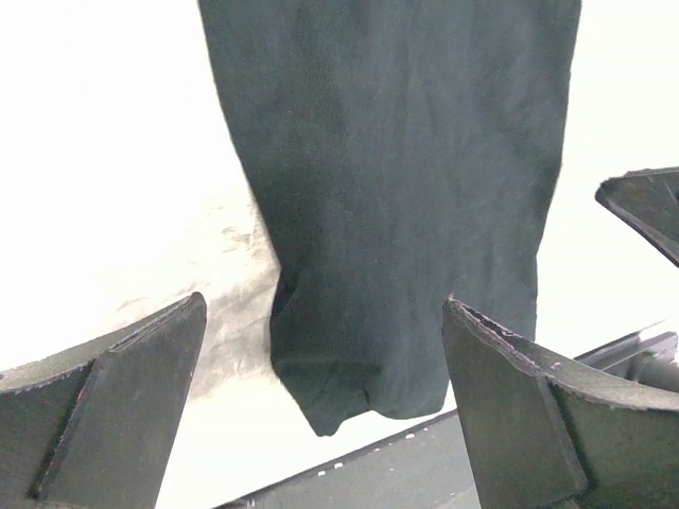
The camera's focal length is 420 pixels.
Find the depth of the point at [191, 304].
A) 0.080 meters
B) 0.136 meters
B
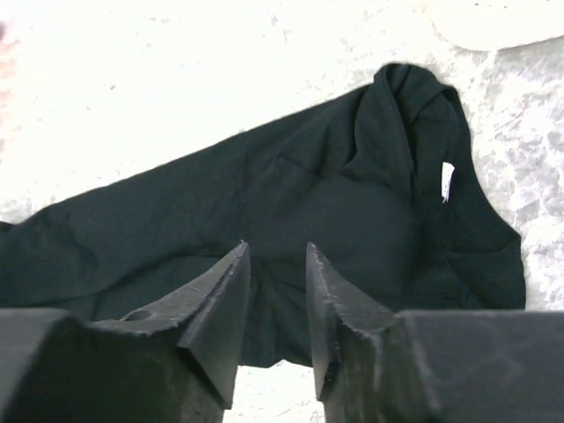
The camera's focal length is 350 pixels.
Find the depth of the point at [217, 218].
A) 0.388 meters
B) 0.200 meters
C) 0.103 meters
A
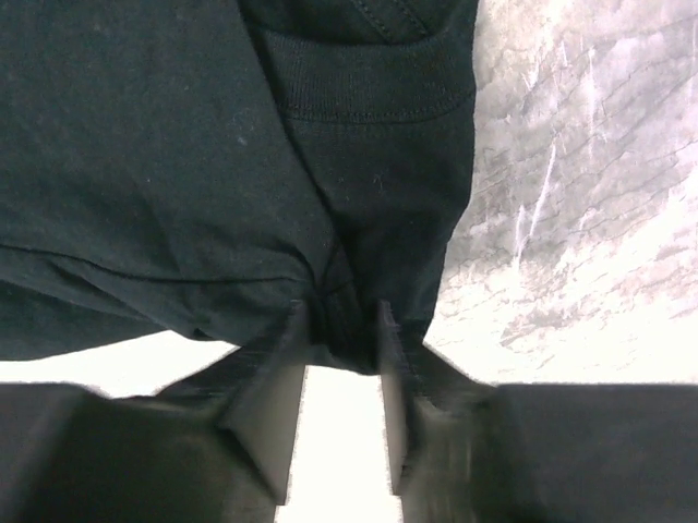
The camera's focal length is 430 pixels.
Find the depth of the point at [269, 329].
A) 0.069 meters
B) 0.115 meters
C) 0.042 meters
B
